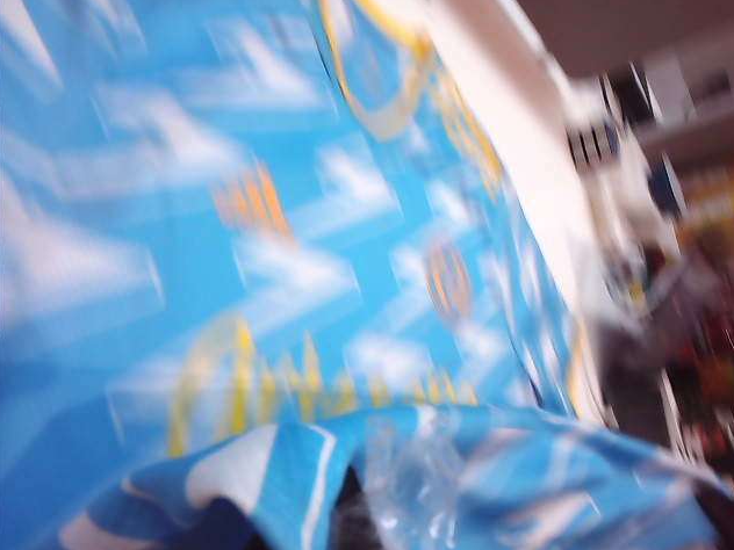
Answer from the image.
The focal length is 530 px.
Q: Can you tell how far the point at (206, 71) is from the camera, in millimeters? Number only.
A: 277
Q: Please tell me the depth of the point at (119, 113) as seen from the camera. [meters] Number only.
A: 0.234
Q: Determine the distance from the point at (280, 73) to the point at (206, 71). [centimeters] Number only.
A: 5.8
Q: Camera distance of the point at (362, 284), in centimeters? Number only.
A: 34.4
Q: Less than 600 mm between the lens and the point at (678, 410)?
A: No
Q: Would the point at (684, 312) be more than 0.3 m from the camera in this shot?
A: Yes
